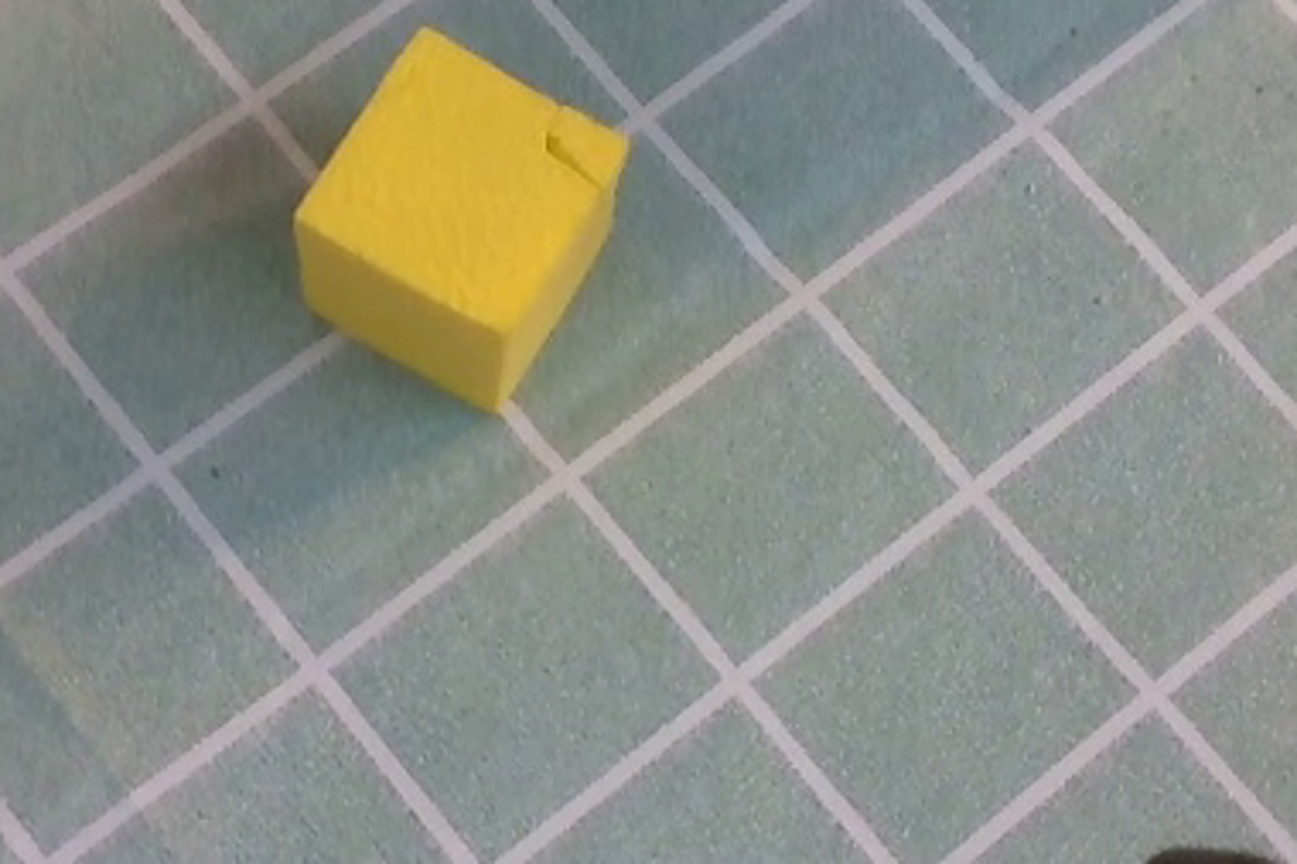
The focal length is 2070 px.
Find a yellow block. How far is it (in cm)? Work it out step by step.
Position in the image: (459, 213)
Opposite edges: (381, 349), (527, 90)
Apparent size = √((527 - 381)² + (349 - 90)²) = 297 px
Actual size ≈ 4.7 cm
Depth = focal length × actual size / apparent size = 2070 × 4.7 / 297 = 32.8 cm
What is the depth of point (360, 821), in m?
0.31
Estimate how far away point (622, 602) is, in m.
0.32
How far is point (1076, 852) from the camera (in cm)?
31.2
